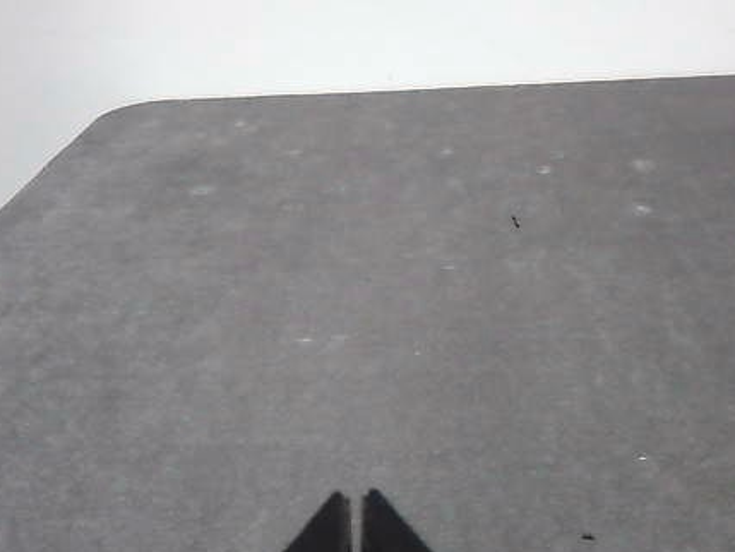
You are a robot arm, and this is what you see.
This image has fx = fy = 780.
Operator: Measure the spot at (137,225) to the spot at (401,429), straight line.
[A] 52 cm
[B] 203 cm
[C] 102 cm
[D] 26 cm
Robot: D
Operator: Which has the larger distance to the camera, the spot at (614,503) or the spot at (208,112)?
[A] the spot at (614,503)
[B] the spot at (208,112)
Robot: B
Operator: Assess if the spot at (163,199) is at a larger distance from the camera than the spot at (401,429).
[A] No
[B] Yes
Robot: B
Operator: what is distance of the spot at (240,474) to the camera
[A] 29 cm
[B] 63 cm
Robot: A
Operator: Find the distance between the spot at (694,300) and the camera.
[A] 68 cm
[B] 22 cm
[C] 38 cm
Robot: C
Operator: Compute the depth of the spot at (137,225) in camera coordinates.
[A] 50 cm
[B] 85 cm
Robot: A
